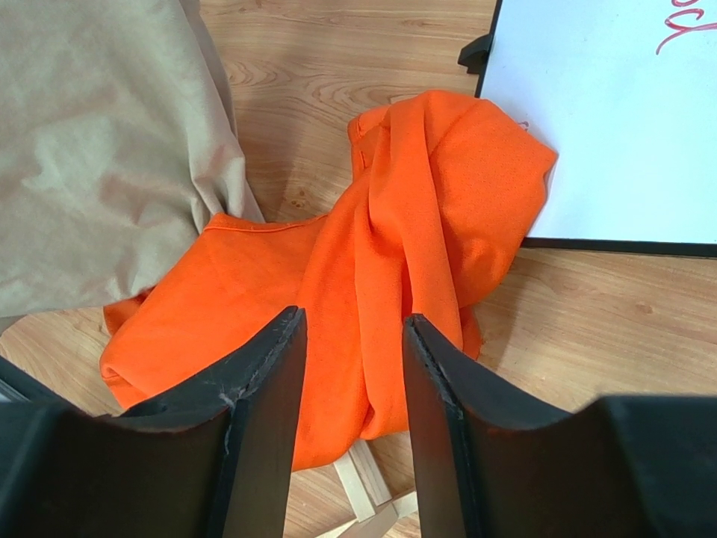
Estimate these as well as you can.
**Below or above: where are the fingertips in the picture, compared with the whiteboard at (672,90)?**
below

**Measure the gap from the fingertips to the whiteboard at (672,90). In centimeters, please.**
19.0 centimetres

